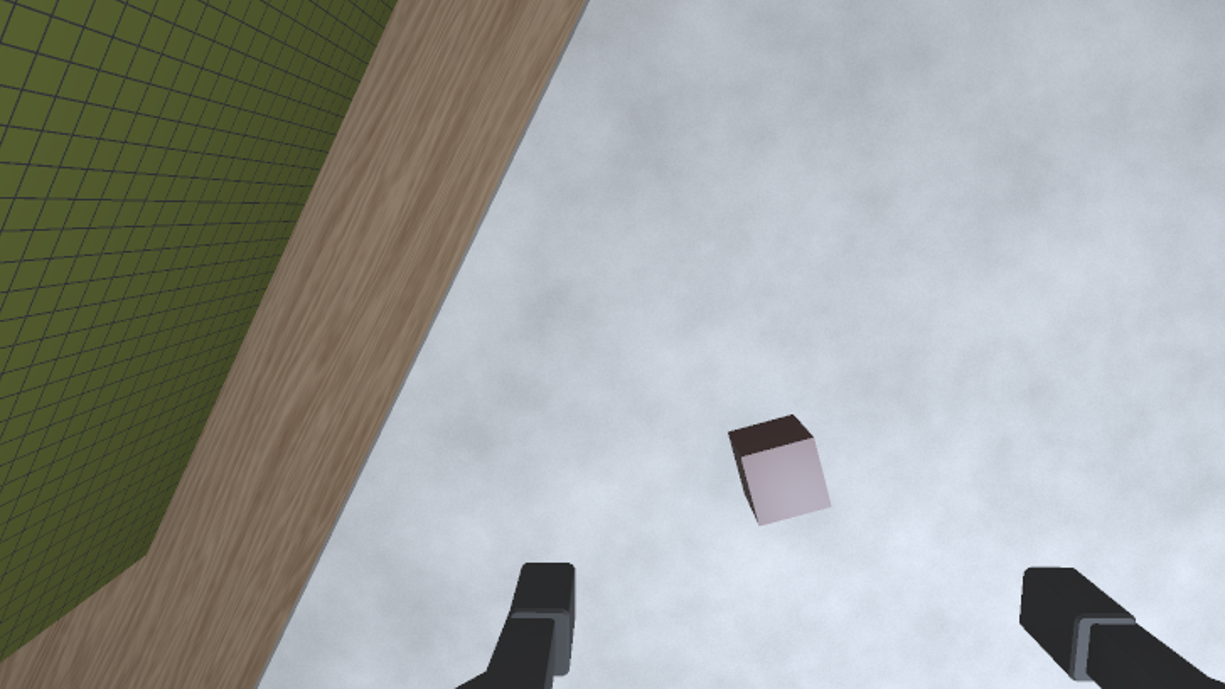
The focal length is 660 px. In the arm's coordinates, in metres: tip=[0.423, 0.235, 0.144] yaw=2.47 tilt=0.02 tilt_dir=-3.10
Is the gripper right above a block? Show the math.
Block: at (779, 469)
Going straight down, the gripper lands at: (688, 369)
Gap right in the image ≈ 0.035 m
Gap up in the image ≈ -0.034 m
Image right, in the arm's axes = (cos(yaw), sin(yaw)) = (cos(2.47), sin(2.47)) = (-0.783, 0.622)
Image up, in the arm's axes = (-sin(yaw), cos(yaw)) = (-0.622, -0.783)
Move = gap right × image right + gap up × image up = 0.035 × (-0.783, 0.622) + (-0.034) × (-0.622, -0.783) = (-0.006, 0.048) m
Target = tip + move = (0.423, 0.235) + (-0.006, 0.048) = (0.417, 0.283) m
Length of the move = √((-0.006)² + 0.048²) = 0.048 m
Lined up (within 0.02 m)? 0.048 ≥ 0.02, so no
